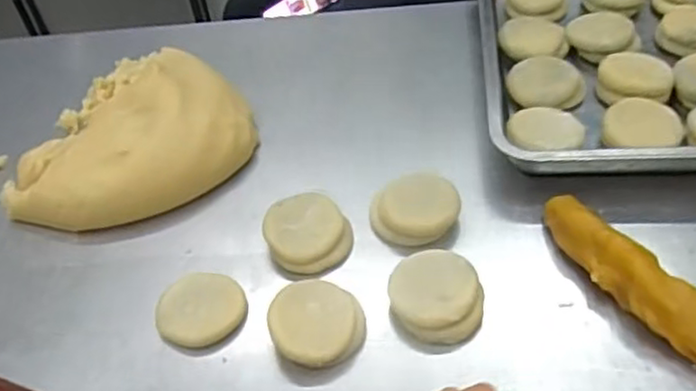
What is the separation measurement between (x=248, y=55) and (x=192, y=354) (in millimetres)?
382

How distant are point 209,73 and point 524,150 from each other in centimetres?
30.5

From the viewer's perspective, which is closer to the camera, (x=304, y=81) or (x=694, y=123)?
(x=694, y=123)

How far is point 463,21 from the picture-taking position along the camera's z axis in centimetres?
75.1

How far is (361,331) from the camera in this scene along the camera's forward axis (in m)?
0.500

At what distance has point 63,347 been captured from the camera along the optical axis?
522 millimetres

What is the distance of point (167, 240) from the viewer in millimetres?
590

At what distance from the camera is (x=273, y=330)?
19.19 inches

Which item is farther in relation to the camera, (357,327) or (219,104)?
(219,104)

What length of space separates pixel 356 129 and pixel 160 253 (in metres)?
0.225

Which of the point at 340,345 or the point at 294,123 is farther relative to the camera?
the point at 294,123

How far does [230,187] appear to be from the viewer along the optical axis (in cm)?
62.9

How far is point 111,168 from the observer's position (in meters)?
0.592

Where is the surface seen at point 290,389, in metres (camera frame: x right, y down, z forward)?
(-0.041, 0.138, 0.486)

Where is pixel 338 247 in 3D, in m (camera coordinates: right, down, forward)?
(-0.008, 0.042, 0.554)

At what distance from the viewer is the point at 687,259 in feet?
1.729

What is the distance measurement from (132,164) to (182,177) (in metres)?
0.043

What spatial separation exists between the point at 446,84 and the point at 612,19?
0.576 ft

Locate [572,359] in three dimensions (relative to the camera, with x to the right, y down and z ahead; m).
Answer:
(0.157, 0.115, 0.477)

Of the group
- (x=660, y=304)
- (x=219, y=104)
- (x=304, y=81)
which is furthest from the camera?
(x=304, y=81)

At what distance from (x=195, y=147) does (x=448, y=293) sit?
26.5 centimetres

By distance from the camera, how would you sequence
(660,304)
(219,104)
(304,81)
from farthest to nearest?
1. (304,81)
2. (219,104)
3. (660,304)

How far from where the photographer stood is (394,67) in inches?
28.83
